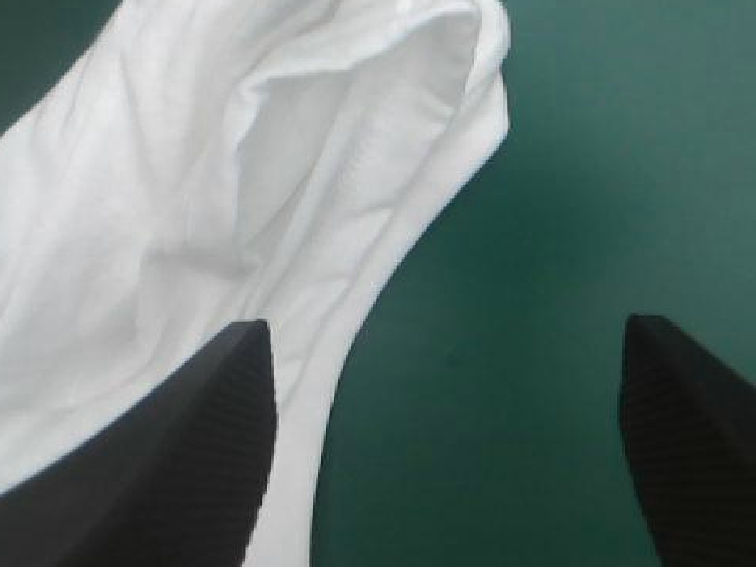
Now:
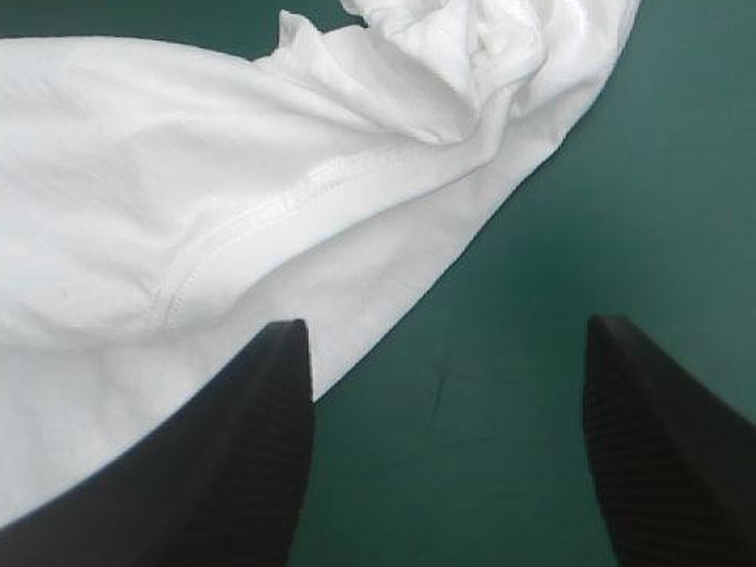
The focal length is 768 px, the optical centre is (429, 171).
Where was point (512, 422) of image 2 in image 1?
[431, 441]
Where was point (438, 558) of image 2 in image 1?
out of view
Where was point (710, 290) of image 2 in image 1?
[699, 263]
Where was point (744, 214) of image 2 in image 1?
[751, 159]
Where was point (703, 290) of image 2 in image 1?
[690, 264]
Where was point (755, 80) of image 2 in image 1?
out of view
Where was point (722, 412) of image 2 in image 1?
on the gripper
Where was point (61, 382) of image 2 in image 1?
out of view
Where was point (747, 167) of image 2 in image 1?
out of view
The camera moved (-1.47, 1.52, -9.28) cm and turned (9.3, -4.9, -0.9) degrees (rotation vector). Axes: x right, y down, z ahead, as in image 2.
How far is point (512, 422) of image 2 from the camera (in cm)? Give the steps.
Match in image 1: (431, 441)
Lens distortion: small
Corrected for the turn = (431, 441) rotated by (-9.3, 4.9, 0.9) degrees = (494, 593)
Shift in y = 593 - 422 = 171 px
Pixels from centre = 593 - 171 = 422 px
Depth = (focal length * move down - pixels from centre * move ahead) / shift = (768 * 1.52 - 422 * (-9.28)) / 171 = (1167.36 - (-3916.16)) / 171 = 5083.52 / 171 = 29.7 cm
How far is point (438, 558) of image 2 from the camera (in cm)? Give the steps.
Match in image 1: out of view, so can't triangulate
Depth ~ 30.0 cm
